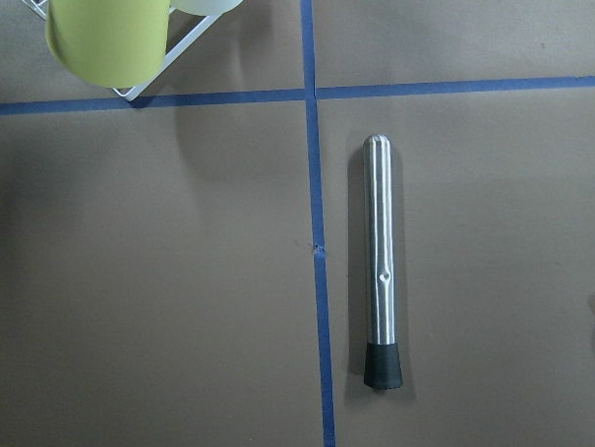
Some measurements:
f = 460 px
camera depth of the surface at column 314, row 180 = 393 mm.
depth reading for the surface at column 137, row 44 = 278 mm.
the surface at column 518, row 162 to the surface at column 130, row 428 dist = 403 mm.
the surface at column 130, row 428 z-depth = 384 mm.
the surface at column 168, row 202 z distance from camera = 389 mm.
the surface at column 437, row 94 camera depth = 397 mm.
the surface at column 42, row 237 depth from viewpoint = 385 mm.
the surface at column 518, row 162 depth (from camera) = 398 mm.
